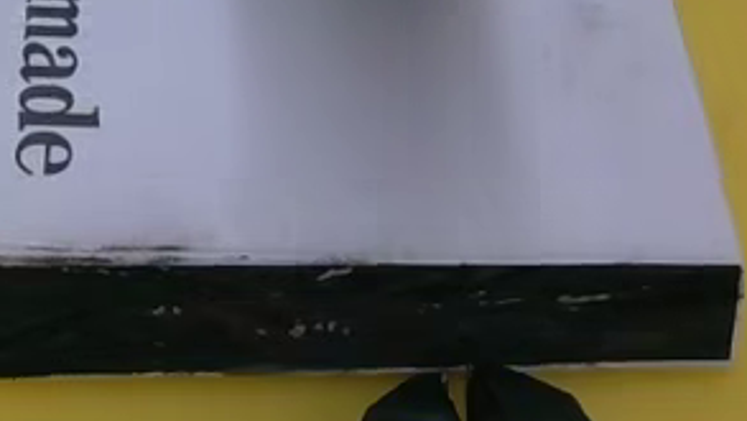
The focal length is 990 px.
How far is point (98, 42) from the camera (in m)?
0.103
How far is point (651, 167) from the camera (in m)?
0.109
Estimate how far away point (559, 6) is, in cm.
11.8
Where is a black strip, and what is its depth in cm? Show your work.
Position in the image: (6, 320)
Endpoints: (339, 269), (339, 368)
Size in the image = 368 - 269 = 99 px
True size ~ 1.0 cm
Distance from the camera = focal length * true size / size in the image = 990 * 1.0 / 99 = 10.0 cm
